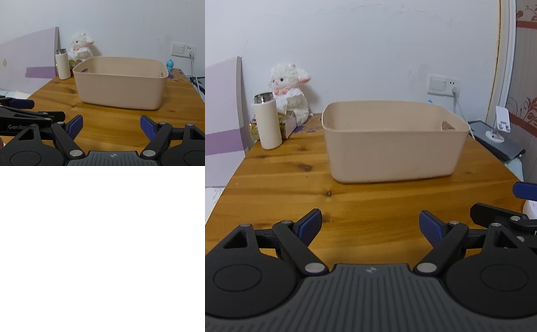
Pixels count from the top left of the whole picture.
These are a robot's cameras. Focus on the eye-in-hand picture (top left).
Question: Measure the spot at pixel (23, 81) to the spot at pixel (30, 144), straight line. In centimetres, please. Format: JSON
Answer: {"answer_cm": 118.2}

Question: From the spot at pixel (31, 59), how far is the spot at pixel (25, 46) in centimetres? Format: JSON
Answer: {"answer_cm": 14.9}

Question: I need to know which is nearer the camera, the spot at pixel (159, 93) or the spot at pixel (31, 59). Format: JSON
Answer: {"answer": "spot at pixel (159, 93)"}

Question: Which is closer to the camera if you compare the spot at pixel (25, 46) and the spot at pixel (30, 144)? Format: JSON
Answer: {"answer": "spot at pixel (30, 144)"}

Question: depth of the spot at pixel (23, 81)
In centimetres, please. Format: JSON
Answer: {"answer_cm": 100.1}

